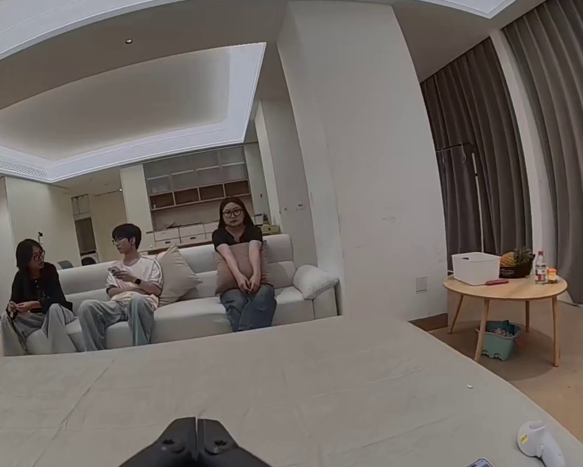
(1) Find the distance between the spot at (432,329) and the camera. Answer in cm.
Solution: 223.0 centimeters
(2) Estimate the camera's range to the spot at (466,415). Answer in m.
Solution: 0.550 meters
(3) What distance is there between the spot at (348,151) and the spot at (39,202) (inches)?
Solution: 220.7 inches
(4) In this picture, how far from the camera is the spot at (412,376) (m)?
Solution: 0.740 meters
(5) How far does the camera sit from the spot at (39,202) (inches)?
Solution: 188.5 inches
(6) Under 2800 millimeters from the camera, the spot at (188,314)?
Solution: yes
